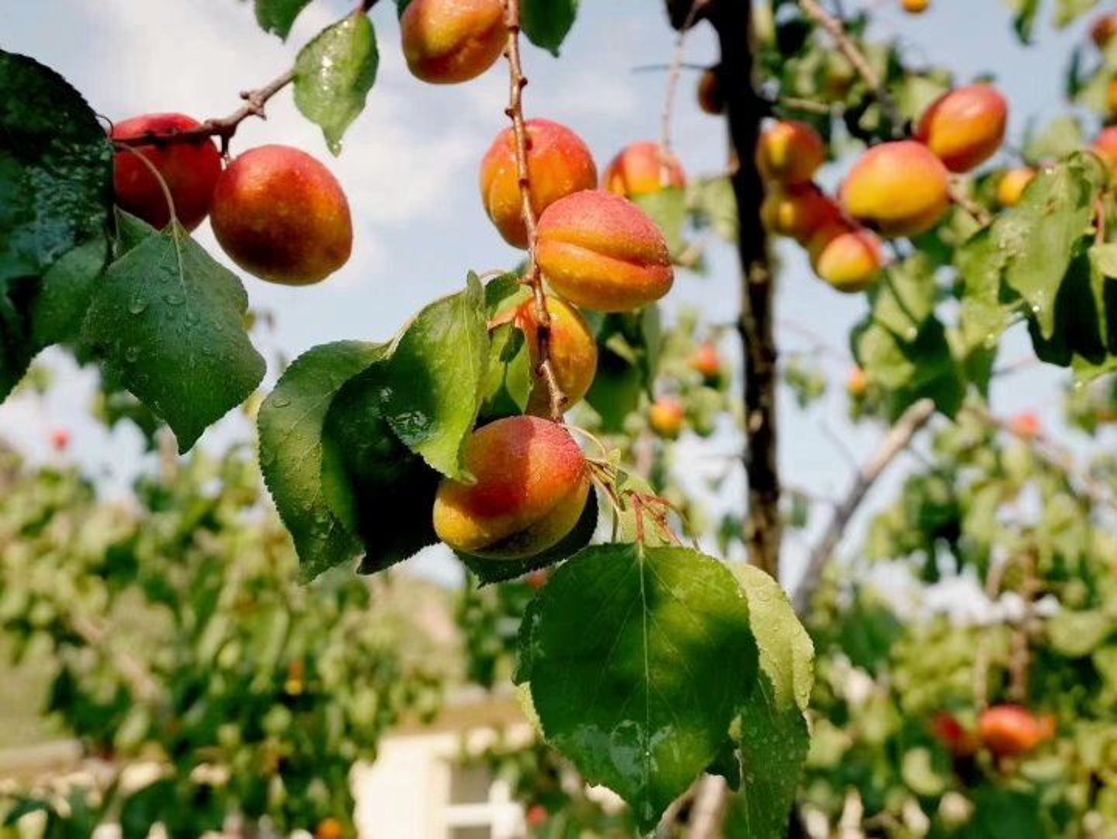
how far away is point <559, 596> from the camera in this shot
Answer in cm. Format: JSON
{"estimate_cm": 44.8}
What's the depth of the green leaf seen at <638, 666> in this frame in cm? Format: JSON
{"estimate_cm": 44.2}
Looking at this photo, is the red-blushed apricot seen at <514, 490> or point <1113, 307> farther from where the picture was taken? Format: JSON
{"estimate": "point <1113, 307>"}
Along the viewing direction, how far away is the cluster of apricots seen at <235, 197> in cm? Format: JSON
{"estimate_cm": 56.1}
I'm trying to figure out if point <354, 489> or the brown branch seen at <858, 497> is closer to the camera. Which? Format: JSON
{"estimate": "point <354, 489>"}
